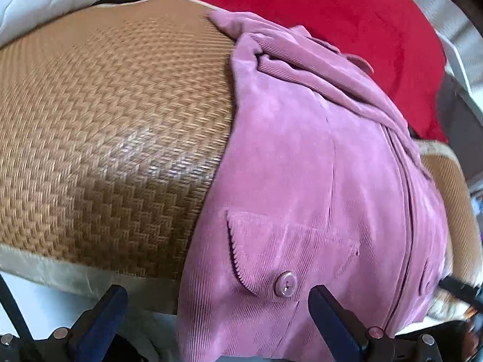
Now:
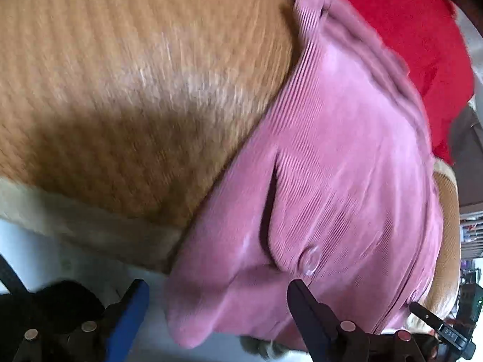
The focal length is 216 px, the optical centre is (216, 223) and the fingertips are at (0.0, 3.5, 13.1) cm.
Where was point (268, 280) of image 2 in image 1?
[255, 306]
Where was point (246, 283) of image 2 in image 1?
[237, 311]
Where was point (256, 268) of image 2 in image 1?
[241, 299]
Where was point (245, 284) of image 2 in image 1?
[237, 312]
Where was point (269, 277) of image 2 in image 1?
[255, 304]
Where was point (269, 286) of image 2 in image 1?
[258, 310]
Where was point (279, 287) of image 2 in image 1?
[269, 310]
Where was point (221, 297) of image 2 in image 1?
[216, 325]
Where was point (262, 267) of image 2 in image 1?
[246, 297]
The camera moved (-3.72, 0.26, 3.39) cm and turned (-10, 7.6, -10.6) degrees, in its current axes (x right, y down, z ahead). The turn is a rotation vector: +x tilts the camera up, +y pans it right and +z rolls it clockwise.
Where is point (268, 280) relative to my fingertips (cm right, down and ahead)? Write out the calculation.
In image 1: (255, 306)
Lens distortion: small
Without the rotation = (255, 306) rotated by (10, -7.6, 10.6) degrees = (213, 267)
Shift in x = 213 - 268 = -55 px
Pixels from centre = 213 - 216 = -3 px
Depth = (focal length × move right - pixels from centre × move ahead) / shift = (216 × (-3.72) - (-3) × 3.39) / (-55) = (-803.52 - (-10.17)) / (-55) = -793.35 / (-55) = 14.4 cm
Right of the camera ≈ 3.6 cm
Down from the camera ≈ 4.0 cm
Offset = (right, down, depth) - fingertips = (3.6, 4.0, 14.4) - (0.0, 3.5, 13.1) = (3.6, 0.5, 1.3) cm
If I closed now, would that point be between the fingertips? maybe
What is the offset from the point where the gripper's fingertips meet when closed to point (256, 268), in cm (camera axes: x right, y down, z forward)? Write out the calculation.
In image 1: (241, 299)
Lens distortion: small
Without the rotation = (241, 299) rotated by (10, -7.6, 10.6) degrees = (202, 259)
Shift in x = 202 - 256 = -54 px
Pixels from centre = 202 - 216 = -14 px
Depth = (focal length × move right - pixels from centre × move ahead) / shift = (216 × (-3.72) - (-14) × 3.39) / (-54) = (-803.52 - (-47.46)) / (-54) = -756.06 / (-54) = 14.0 cm
Right of the camera = (x - centre x) × depth / focal length = (256 - 216) × 14.0 / 216 = 2.6 cm
Down from the camera = (y - centre y) × depth / focal length = (268 - 223) × 14.0 / 216 = 2.9 cm
Offset = (right, down, depth) - fingertips = (2.6, 2.9, 14.0) - (0.0, 3.5, 13.1) = (2.6, -0.6, 0.9) cm
If I closed now, would that point be between the fingertips? maybe
